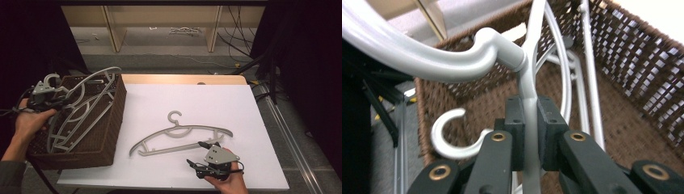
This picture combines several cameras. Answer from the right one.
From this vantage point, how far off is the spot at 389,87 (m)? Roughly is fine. Around 1.12 meters
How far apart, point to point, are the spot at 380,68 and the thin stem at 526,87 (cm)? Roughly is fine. Around 125 centimeters
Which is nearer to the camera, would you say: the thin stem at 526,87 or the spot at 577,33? The thin stem at 526,87
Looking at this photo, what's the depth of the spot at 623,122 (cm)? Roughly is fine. Around 24 centimeters
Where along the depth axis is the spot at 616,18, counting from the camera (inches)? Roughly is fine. Around 8 inches
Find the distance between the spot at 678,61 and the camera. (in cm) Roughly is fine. Around 16 centimeters
